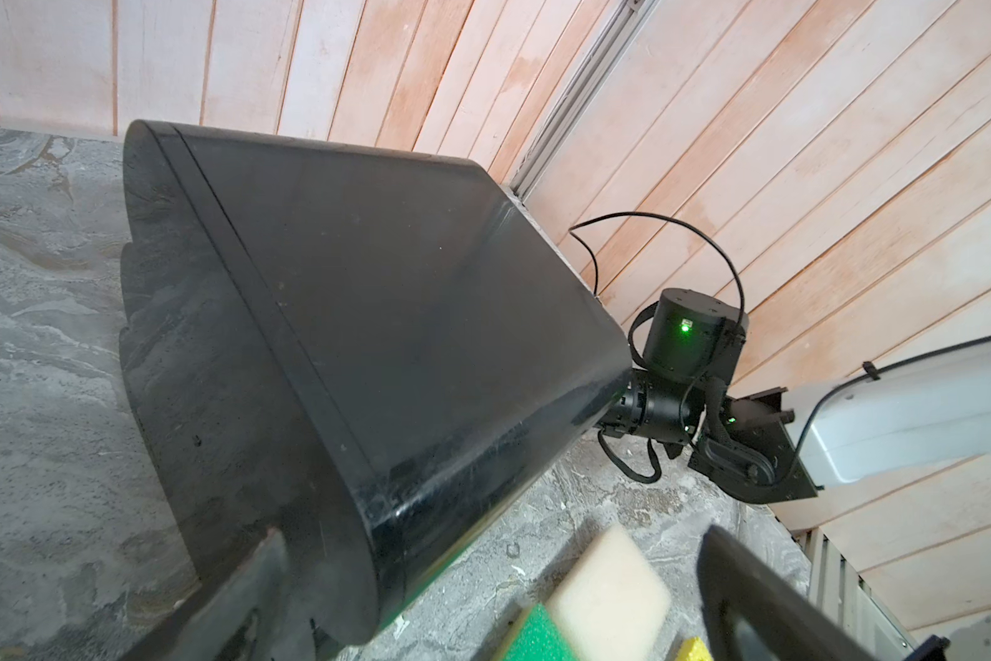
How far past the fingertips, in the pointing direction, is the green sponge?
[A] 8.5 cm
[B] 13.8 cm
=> [A]
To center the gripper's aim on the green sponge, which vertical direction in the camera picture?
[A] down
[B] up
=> [A]
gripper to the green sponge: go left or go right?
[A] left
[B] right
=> [B]
